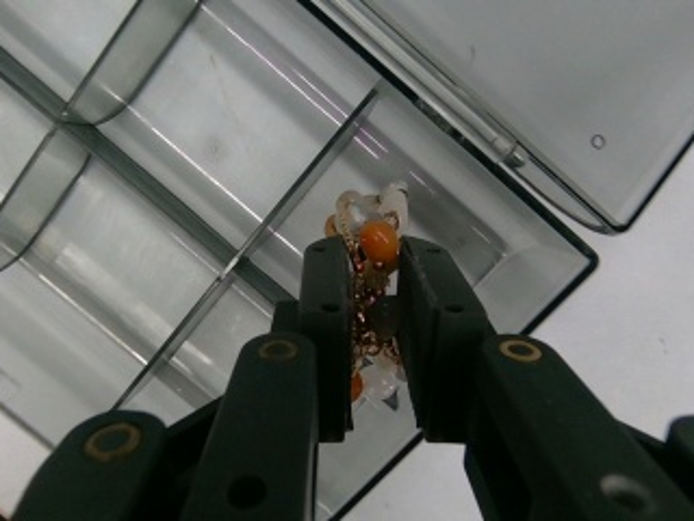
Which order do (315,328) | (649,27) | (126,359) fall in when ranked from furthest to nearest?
(126,359) → (649,27) → (315,328)

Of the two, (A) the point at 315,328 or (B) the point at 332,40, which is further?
(B) the point at 332,40

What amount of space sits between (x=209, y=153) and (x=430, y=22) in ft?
0.248

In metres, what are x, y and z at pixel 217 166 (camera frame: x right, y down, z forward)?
(-0.040, -0.029, 0.145)

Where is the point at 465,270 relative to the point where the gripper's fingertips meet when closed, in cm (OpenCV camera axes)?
(3.1, -0.3, 3.5)

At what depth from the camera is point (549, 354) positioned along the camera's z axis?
71mm

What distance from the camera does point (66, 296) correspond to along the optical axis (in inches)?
6.13

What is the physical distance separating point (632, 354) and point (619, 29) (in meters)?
0.097

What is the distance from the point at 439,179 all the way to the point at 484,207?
0.053 ft

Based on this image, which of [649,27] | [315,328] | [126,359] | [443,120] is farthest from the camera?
[126,359]

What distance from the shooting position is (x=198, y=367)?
0.158 meters

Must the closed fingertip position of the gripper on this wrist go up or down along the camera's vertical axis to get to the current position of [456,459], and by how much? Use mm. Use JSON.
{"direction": "down", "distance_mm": 60}

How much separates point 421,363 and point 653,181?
0.348ft

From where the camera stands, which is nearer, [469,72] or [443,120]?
[443,120]

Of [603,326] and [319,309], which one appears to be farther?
[603,326]

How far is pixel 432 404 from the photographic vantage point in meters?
0.079

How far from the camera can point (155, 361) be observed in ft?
0.518

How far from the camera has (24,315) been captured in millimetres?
158

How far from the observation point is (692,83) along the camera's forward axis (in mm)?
135

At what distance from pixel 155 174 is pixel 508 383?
12.4cm

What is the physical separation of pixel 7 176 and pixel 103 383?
75 mm

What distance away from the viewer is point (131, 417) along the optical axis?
0.060 m

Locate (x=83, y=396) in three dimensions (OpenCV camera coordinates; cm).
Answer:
(-9.3, 4.8, 16.2)

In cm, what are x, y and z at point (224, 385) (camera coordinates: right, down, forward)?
(-4.2, 4.2, 15.8)

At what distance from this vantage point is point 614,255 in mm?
145

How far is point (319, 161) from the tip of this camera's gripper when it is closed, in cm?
4.6

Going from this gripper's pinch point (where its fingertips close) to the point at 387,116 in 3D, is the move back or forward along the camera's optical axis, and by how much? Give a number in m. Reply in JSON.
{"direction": "forward", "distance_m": 0.027}
